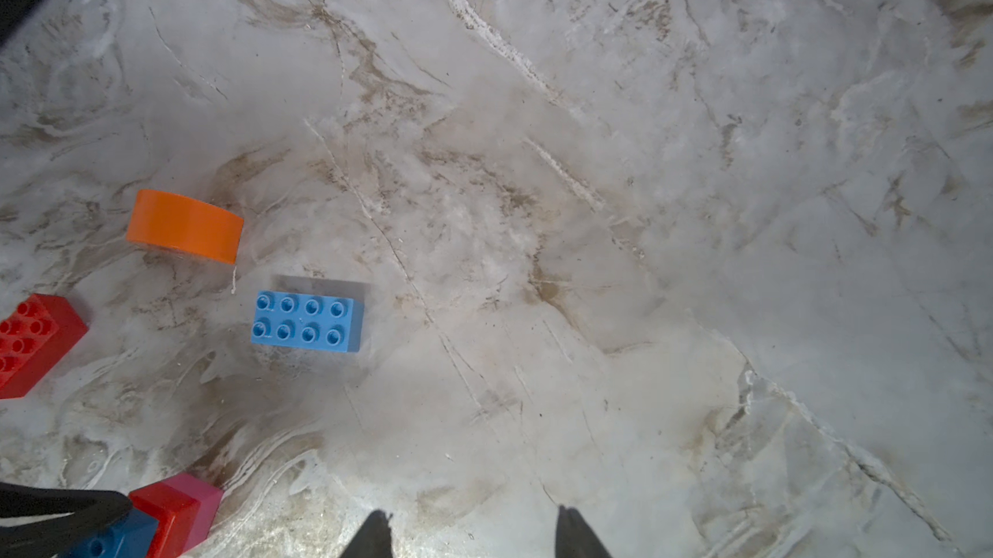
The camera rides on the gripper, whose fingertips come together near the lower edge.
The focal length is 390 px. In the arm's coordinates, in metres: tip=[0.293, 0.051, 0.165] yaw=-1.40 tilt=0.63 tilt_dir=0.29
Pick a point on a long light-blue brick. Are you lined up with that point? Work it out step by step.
Long light-blue brick: pixel (307, 323)
Spot straight below the gripper: (500, 434)
Gap right in the picture ~ -0.120 m
Gap up in the picture ~ 0.064 m
Picture right, in the arm's axes = (cos(yaw), sin(yaw)) = (cos(-1.40), sin(-1.40)) = (0.170, -0.985)
Picture up, in the arm's axes = (-sin(yaw), cos(yaw)) = (0.985, 0.170)
Move = gap right * picture right + gap up * picture up = -0.120 * (0.170, -0.985) + 0.064 * (0.985, 0.170) = (0.043, 0.129) m
New position = tip + move = (0.293, 0.051) + (0.043, 0.129) = (0.336, 0.180) m
Length of the move = sqrt(0.043**2 + 0.129**2) = 0.136 m
Lined up (within 0.02 m)? 0.136 >= 0.02, so no
